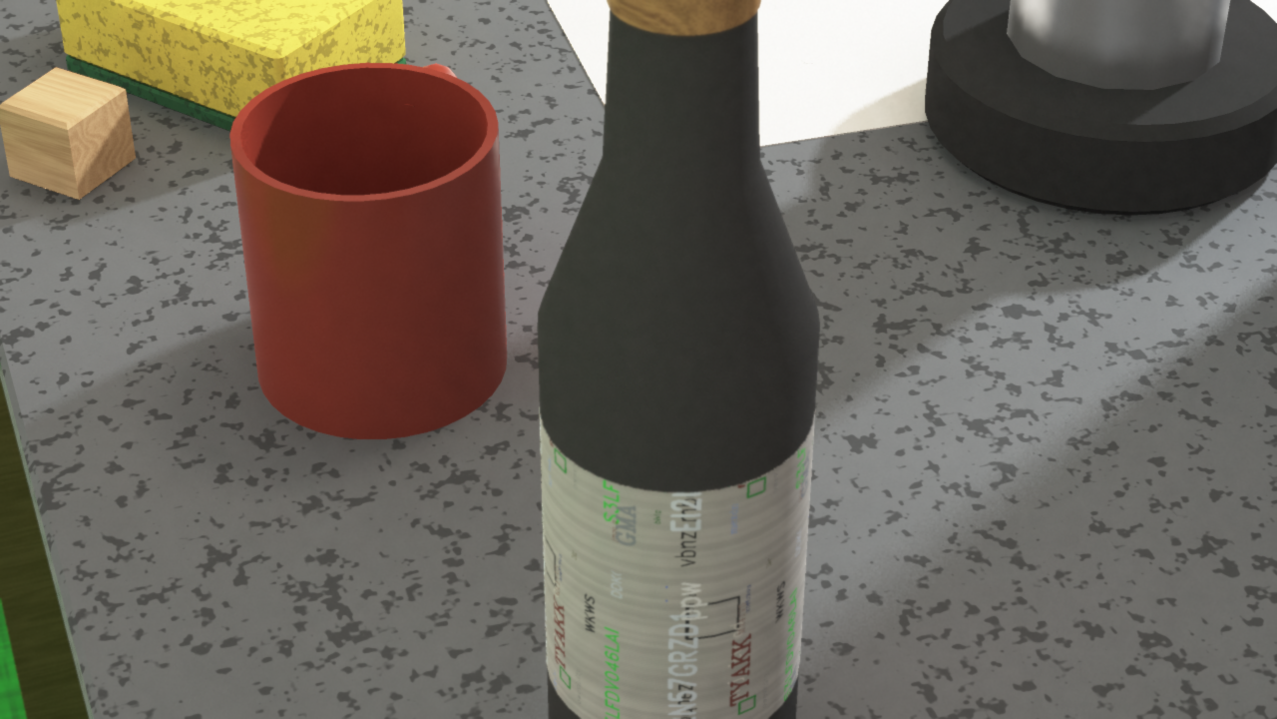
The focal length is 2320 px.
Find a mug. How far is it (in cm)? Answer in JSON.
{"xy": [375, 268], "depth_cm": 64.3}
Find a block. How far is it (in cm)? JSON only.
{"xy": [67, 133], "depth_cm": 76.4}
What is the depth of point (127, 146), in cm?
79.5
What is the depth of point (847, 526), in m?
0.649
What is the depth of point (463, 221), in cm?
65.0
